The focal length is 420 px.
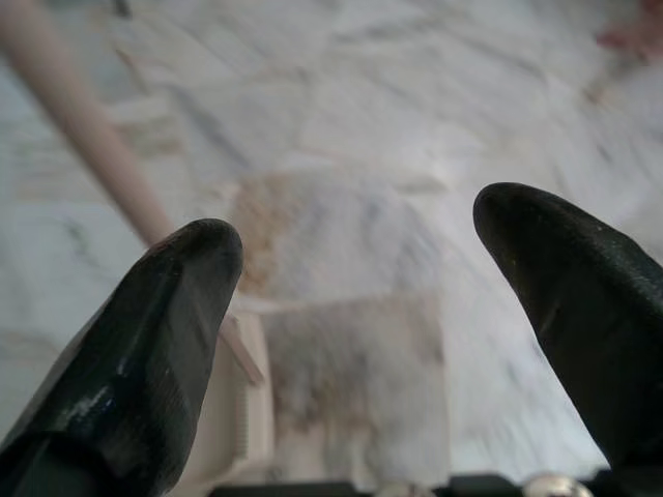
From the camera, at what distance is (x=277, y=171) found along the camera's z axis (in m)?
0.89

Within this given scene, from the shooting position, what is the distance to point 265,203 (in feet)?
2.78

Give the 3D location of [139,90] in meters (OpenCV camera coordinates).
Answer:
(-0.443, -0.353, 0.961)

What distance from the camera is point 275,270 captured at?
78.0 cm

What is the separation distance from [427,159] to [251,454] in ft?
2.27

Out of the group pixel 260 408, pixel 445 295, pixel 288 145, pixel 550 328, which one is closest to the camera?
pixel 550 328

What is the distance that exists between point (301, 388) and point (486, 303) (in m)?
0.37

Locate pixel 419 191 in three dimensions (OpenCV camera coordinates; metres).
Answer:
(0.187, -0.113, 0.898)

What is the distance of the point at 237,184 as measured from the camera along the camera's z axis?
2.830ft

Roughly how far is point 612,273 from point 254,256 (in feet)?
2.47

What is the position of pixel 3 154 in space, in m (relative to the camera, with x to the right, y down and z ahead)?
(-0.684, -0.185, 0.870)

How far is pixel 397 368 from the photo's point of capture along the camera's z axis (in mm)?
706

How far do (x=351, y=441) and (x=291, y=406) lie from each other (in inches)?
4.22

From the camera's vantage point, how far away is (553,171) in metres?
0.96

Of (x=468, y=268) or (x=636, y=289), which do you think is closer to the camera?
(x=636, y=289)

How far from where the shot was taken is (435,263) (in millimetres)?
816

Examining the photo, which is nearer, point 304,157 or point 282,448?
point 282,448

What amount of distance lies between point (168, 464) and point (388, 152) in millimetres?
927

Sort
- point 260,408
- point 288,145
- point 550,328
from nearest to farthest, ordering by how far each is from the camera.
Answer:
point 550,328 < point 260,408 < point 288,145

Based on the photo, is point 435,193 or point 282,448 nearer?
point 282,448

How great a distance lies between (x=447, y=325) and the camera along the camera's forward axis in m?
0.75

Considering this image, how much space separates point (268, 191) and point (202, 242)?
79.3cm

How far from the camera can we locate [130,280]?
0.240 feet
